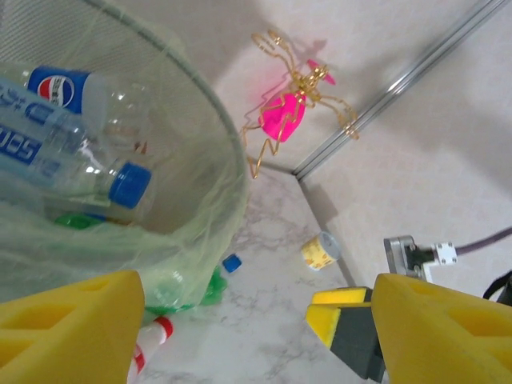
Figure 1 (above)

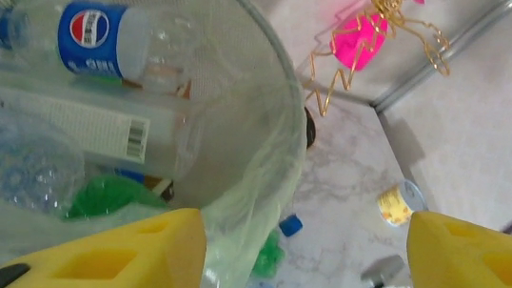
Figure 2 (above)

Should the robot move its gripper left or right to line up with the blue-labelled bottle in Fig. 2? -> Left.
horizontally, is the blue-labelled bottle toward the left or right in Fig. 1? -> Left.
